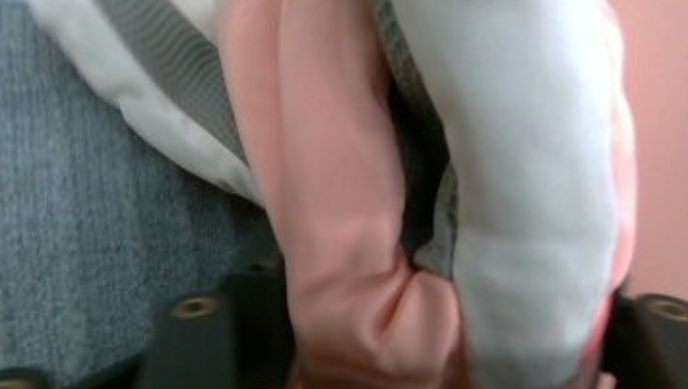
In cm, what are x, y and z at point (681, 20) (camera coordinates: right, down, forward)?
(22.1, -11.4, 26.4)

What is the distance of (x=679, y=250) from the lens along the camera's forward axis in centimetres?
22.3

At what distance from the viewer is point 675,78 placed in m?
0.251

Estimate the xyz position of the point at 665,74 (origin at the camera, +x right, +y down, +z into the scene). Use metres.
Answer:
(0.198, -0.074, 0.247)

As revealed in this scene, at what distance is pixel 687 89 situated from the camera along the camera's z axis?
25.3 centimetres

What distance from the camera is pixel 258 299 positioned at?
0.252 feet

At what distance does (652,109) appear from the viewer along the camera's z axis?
23.6 centimetres

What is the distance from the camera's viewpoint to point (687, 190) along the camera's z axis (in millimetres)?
235

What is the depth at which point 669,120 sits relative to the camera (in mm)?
240

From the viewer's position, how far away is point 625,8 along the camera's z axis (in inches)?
9.63

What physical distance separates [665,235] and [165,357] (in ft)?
0.853

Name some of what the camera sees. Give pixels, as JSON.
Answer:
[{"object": "pink garment", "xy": [345, 266]}, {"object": "grey ribbed band", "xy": [438, 231]}]
